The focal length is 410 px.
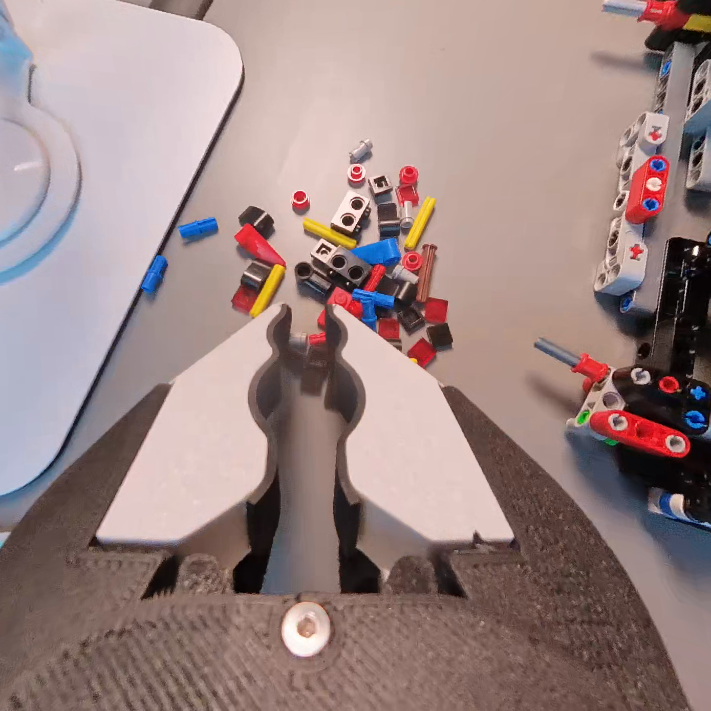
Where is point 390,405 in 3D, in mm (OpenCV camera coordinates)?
(6, 11, 92)

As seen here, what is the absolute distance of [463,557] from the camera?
0.065m

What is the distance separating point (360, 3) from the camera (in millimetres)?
195

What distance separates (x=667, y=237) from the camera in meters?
0.175

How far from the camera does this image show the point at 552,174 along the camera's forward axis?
0.179 meters

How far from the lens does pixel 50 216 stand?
0.157m

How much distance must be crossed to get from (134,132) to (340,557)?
0.196m

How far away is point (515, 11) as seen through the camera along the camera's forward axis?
19.6 centimetres

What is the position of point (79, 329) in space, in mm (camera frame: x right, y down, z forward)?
(-112, -10, 152)

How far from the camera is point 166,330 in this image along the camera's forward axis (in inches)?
6.23

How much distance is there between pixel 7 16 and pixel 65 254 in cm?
10.9

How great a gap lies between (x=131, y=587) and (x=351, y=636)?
31 millimetres

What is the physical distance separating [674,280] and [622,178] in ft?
0.153

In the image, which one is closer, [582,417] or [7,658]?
[7,658]

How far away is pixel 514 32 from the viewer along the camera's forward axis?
0.635 feet

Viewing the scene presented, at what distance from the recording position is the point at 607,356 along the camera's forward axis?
0.164 meters

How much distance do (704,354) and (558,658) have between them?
0.511 ft

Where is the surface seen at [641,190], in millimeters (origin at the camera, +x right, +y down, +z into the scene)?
(98, -58, 157)

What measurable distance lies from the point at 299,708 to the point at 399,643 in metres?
0.013
